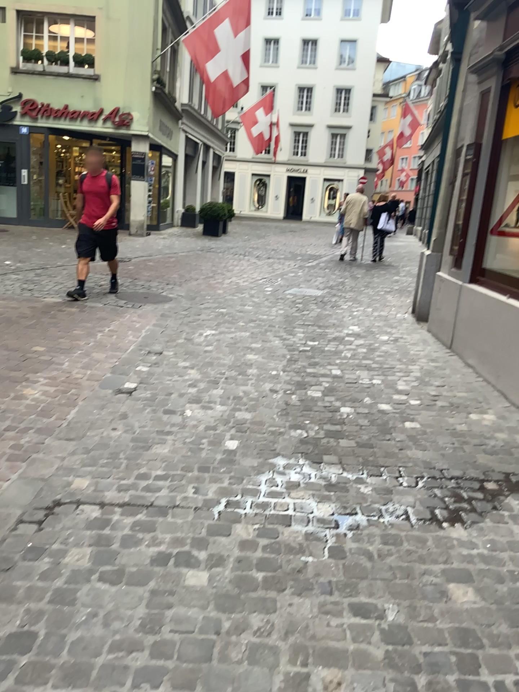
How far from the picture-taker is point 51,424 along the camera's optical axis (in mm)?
3301

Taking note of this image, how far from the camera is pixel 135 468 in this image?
2.84 metres

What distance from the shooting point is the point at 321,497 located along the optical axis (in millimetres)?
2648

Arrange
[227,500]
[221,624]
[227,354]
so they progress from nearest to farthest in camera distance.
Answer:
[221,624] < [227,500] < [227,354]

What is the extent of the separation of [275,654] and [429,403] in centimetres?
263

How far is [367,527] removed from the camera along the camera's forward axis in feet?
7.97

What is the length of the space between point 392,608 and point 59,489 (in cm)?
152

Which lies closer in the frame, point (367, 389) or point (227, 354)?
point (367, 389)

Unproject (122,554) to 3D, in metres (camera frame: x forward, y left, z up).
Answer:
(2.16, 0.51, -0.81)

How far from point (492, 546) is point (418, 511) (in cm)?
36

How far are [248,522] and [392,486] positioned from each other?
30.9 inches

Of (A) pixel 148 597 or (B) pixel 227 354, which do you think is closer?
(A) pixel 148 597

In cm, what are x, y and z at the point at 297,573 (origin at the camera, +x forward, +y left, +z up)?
(210, -14, -86)

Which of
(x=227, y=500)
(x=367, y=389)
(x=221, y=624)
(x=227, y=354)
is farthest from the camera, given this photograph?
(x=227, y=354)

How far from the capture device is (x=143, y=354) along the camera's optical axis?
180 inches

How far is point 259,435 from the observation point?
10.8 feet

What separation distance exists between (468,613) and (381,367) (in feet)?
9.29

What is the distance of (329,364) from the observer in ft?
15.1

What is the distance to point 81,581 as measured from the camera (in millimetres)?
2004

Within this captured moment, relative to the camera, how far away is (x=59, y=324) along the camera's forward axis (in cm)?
494

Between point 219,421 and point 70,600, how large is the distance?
64.5 inches

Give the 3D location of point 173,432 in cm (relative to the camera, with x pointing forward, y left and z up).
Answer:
(328, 49, -54)
